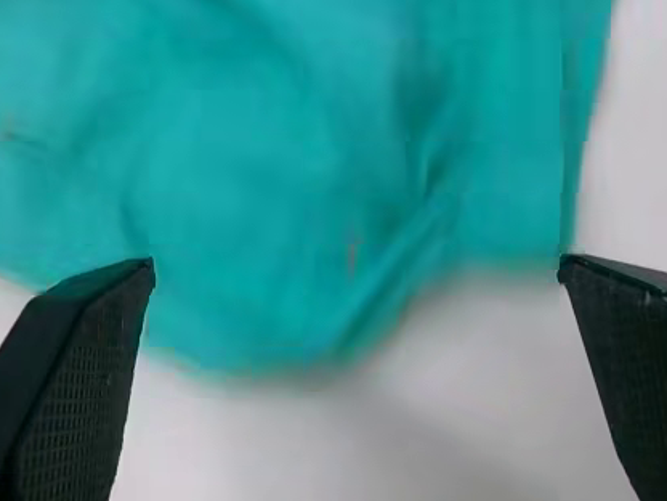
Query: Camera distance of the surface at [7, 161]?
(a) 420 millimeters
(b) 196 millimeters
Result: b
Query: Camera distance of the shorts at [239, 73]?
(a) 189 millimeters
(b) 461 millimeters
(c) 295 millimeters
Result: a
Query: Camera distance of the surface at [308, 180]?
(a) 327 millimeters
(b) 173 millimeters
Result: b
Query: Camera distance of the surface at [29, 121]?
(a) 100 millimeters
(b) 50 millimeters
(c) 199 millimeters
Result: c
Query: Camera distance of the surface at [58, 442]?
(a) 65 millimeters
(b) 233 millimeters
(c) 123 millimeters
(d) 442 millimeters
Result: a
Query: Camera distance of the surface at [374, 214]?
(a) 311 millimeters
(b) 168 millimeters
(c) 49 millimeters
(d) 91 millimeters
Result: b
